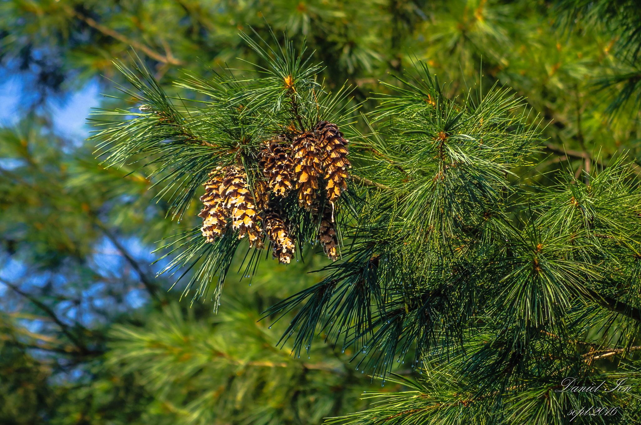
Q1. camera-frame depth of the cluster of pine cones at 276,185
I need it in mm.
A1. About 1037 mm.

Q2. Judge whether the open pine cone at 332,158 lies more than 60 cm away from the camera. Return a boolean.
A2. True

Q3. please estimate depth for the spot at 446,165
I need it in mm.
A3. About 1044 mm.

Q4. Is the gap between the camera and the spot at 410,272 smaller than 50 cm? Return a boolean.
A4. False

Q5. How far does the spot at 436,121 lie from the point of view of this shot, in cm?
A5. About 105.4 cm.

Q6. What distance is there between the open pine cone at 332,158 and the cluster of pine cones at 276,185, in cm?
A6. About 9.3 cm.

